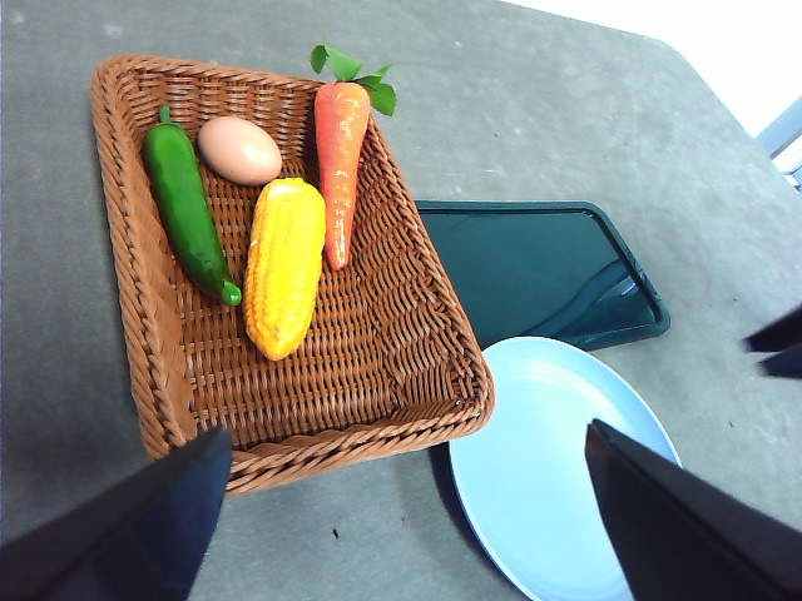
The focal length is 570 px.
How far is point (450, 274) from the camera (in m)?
0.475
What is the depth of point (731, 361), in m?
0.587
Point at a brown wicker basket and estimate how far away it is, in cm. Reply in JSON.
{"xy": [389, 376], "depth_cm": 38.6}
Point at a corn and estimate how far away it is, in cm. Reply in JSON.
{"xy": [288, 232], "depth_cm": 35.9}
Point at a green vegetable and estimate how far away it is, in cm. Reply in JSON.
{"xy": [171, 162], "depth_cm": 36.9}
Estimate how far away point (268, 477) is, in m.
0.261
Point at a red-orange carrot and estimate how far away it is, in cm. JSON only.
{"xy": [343, 100], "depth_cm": 41.6}
